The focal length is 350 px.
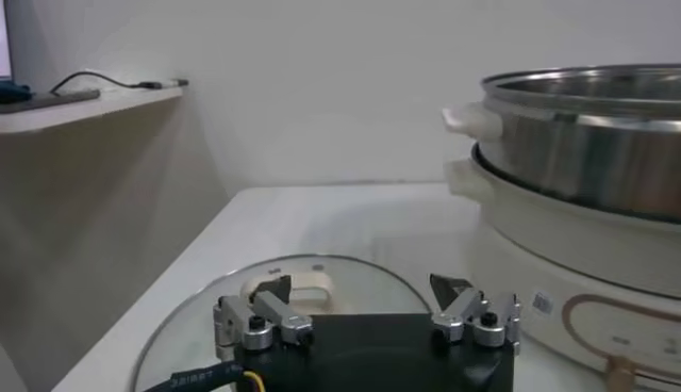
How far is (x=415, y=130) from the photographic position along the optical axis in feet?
2.17

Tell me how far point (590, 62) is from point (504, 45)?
145 millimetres

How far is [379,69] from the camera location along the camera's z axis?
625 millimetres

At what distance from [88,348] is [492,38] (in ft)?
4.01

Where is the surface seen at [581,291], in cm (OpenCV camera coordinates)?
(18.2, 7.0, 26.5)

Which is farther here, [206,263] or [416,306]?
[206,263]

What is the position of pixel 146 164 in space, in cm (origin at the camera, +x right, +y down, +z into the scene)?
(-41.3, -7.2, 72.6)

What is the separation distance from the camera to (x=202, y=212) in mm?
760

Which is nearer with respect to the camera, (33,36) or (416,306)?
(416,306)

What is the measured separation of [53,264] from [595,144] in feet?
3.57

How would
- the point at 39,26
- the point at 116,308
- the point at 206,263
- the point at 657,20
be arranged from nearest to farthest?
the point at 206,263 → the point at 657,20 → the point at 39,26 → the point at 116,308

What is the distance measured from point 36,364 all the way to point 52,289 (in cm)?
30.1

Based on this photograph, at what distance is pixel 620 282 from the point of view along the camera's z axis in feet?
0.81

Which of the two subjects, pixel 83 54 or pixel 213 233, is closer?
pixel 213 233

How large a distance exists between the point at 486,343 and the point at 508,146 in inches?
7.65

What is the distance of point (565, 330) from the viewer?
0.28 meters

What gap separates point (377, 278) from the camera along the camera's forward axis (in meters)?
0.41

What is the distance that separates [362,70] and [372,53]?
0.03m

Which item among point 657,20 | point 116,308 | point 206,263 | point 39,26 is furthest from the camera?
point 116,308

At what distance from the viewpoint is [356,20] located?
59.6 cm

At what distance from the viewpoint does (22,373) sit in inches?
39.62

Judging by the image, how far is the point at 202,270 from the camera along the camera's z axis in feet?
1.50

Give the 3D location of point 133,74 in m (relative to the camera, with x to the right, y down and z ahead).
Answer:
(-0.404, -0.240, 0.665)
